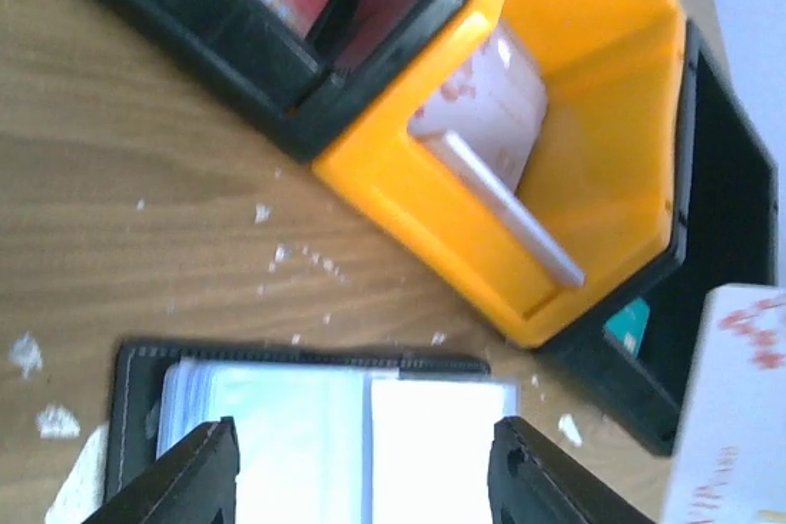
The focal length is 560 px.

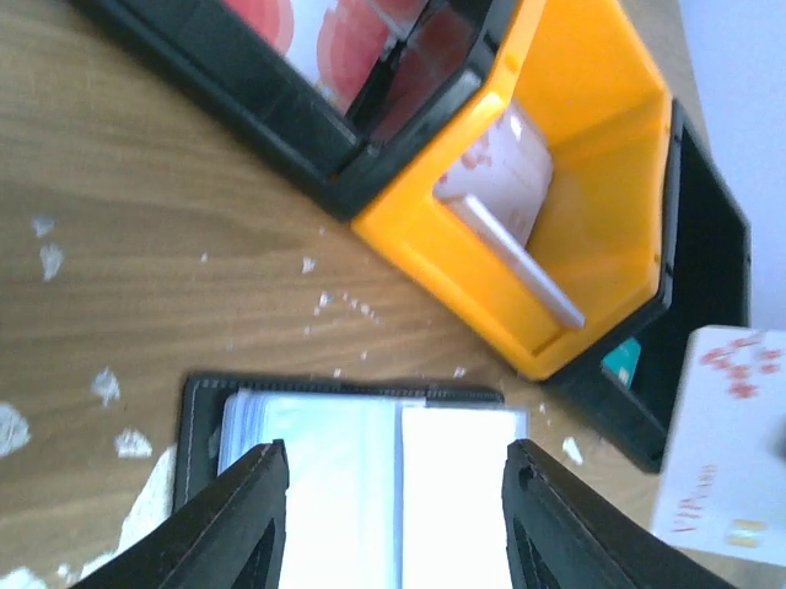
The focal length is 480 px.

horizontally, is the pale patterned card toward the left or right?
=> Right
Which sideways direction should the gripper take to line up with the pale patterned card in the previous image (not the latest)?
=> Right
